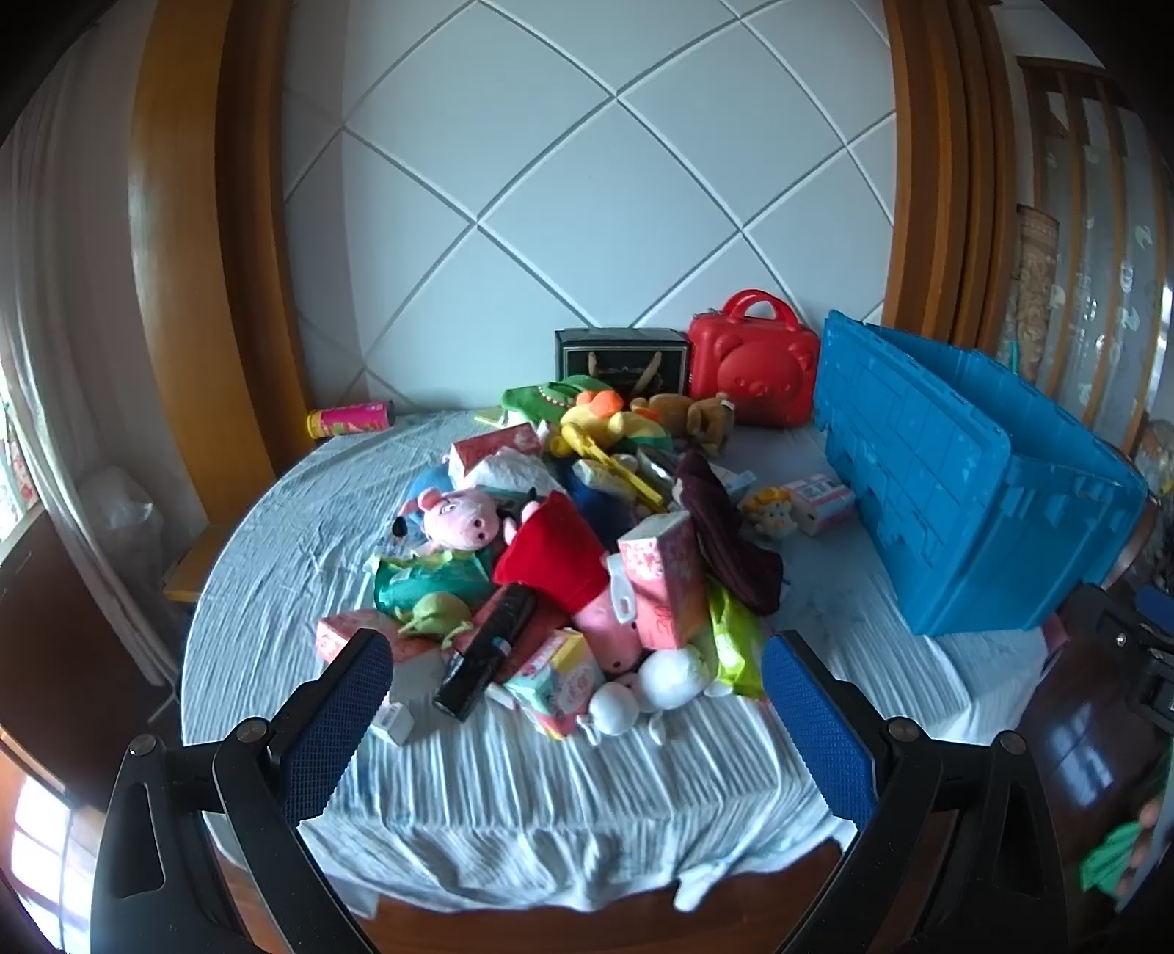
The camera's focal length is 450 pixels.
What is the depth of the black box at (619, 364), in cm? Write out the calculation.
Real size ≈ 27.6 cm
Edges: (555, 365), (688, 363)
Size in the image = √((688 − 555)² + (365 − 363)²) = 133 px
Distance from the camera = focal length × real size / size in the image = 450 × 27.6 / 133 = 93.4 cm
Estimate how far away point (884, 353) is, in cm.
51.3
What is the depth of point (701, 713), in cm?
40.5
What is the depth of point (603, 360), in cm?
87.6
